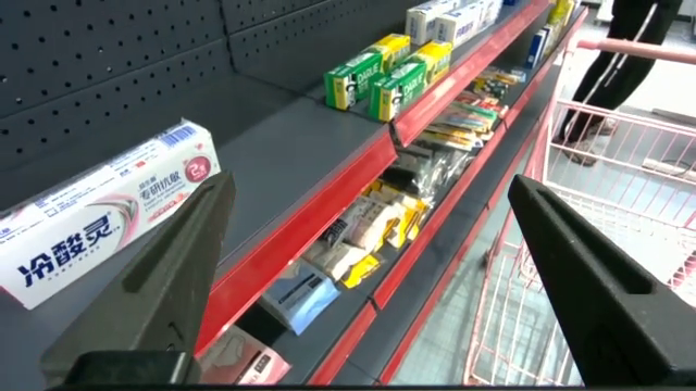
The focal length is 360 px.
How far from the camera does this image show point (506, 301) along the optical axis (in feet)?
4.194

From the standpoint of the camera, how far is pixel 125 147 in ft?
1.460

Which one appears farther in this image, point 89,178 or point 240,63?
point 240,63

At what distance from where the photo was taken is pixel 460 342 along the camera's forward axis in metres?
1.194

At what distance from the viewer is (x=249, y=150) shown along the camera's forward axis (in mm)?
425

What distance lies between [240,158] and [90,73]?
0.230 m

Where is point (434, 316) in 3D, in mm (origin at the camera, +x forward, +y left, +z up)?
(1245, -294, -396)

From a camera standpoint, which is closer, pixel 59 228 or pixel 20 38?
pixel 59 228

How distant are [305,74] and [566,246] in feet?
1.797

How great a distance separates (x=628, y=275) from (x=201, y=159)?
13.26 inches

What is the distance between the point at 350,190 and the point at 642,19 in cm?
155.6

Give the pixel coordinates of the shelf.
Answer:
[276,152]

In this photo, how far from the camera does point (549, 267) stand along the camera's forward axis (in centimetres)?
10.9

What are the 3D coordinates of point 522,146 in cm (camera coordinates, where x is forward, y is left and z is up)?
(167.5, -80.7, 26.4)

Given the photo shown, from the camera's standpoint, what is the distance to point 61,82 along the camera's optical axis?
1.394ft

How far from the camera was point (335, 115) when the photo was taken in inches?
18.91

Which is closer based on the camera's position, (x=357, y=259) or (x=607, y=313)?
(x=607, y=313)

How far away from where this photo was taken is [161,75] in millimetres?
511
